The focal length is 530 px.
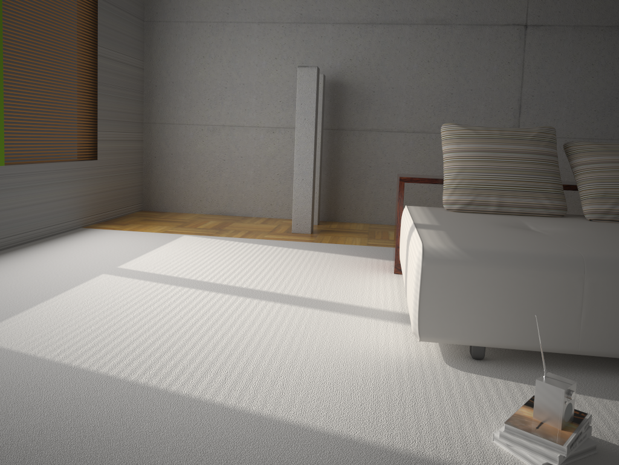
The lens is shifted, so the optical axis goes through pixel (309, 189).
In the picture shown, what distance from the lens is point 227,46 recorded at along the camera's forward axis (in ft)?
20.9

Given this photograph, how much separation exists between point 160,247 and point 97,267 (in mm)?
789

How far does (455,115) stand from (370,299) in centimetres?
345

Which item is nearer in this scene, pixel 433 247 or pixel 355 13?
pixel 433 247

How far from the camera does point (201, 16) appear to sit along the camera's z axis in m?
6.38

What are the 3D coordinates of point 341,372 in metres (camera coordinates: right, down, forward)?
(0.13, 0.76, 2.22)

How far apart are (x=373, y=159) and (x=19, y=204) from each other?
12.1ft

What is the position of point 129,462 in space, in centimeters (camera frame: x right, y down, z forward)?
(-53, 79, 156)

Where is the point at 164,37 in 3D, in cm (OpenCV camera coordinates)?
(-175, -183, 646)

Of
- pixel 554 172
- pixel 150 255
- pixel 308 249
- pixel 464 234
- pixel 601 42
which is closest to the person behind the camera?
pixel 464 234

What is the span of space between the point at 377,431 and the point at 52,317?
1827 mm

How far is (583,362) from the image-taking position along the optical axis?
7.96ft

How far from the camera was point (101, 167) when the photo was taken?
564cm

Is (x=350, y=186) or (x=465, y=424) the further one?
(x=350, y=186)

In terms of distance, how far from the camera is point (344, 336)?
2629 millimetres

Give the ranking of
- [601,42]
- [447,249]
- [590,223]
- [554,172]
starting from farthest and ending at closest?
[601,42]
[554,172]
[590,223]
[447,249]

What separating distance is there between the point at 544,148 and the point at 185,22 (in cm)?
450

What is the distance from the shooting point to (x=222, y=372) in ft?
7.16

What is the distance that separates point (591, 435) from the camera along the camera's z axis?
71.2 inches

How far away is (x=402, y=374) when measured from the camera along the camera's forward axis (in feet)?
7.30

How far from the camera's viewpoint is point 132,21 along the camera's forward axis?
616 centimetres

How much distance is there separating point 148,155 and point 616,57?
18.0 ft

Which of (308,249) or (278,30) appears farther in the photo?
(278,30)
